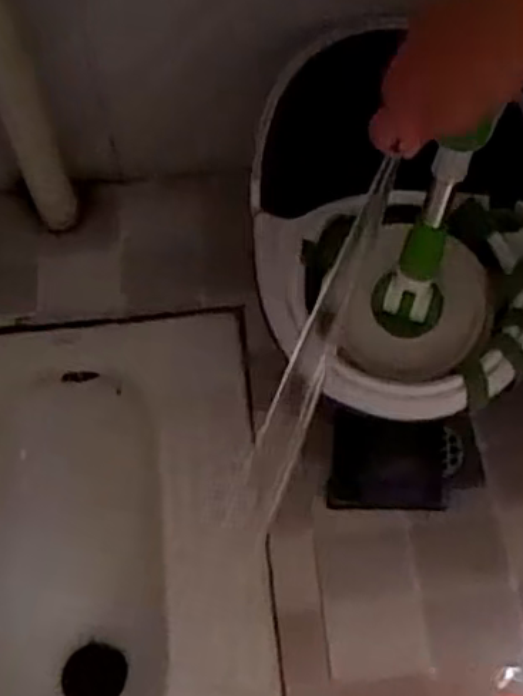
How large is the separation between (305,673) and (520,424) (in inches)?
14.00

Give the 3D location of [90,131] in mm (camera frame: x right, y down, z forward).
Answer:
(-215, -273, 1061)

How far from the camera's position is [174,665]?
0.837 metres

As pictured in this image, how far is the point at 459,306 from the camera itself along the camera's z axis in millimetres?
769

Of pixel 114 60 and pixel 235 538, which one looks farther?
pixel 114 60

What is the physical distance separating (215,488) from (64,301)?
29.2cm

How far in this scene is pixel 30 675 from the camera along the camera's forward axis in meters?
0.946

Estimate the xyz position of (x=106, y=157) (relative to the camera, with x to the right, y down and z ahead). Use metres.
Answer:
(-0.199, -0.246, 1.082)

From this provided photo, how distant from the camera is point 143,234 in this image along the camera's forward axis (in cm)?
103.7

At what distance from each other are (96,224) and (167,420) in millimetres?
274

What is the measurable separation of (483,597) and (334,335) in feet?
1.133

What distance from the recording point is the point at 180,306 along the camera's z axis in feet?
3.332

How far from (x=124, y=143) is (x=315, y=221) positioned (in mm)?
388

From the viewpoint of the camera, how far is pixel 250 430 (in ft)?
3.047

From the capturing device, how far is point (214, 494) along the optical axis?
0.917 meters

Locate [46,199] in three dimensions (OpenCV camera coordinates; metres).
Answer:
(-0.255, -0.176, 1.003)

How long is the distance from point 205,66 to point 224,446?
17.94 inches

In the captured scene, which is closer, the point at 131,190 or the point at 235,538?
the point at 235,538

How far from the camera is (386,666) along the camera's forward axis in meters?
0.829

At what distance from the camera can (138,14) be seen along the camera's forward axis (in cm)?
96.9
